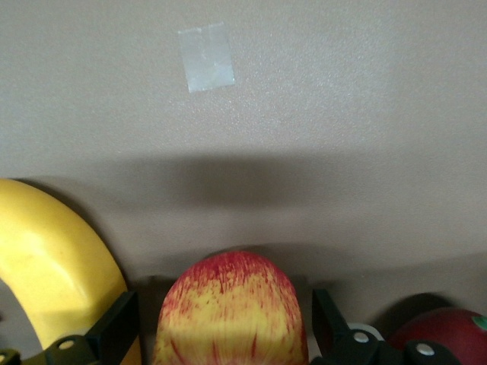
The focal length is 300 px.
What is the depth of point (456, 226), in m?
0.16
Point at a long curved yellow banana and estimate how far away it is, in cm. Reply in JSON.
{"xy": [62, 273], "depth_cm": 12.8}
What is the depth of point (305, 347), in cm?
11.3
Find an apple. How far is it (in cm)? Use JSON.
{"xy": [230, 312], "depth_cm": 10.7}
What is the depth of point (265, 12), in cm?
14.1
